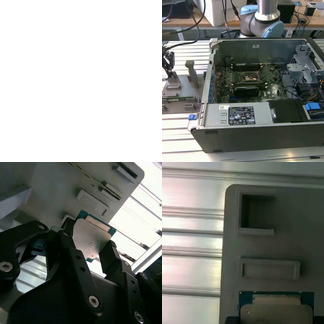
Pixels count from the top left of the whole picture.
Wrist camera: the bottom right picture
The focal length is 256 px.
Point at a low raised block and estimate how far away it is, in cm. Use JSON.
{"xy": [270, 267], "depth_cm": 23.9}
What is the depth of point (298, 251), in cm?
25.0
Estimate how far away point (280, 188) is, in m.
0.250
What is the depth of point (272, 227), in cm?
25.0
